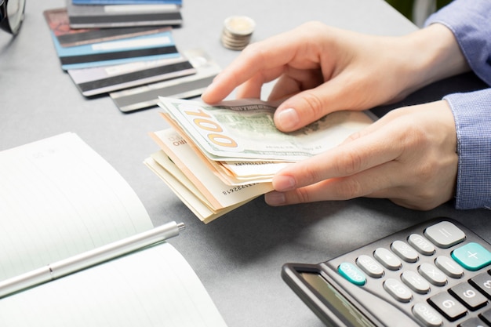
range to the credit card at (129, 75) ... 0.583 meters
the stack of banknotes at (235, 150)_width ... 0.062 meters
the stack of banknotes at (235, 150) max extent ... 0.138 meters
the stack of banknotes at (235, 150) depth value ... 0.482 meters
